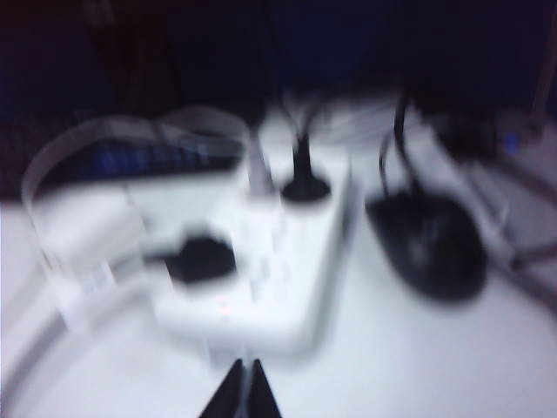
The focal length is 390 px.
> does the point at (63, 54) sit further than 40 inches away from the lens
no
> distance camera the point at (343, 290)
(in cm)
25.7 centimetres
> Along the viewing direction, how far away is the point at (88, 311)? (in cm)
26.5 centimetres
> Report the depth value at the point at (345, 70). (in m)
0.581 metres
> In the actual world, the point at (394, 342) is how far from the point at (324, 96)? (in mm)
447 millimetres
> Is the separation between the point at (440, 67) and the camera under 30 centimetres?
no
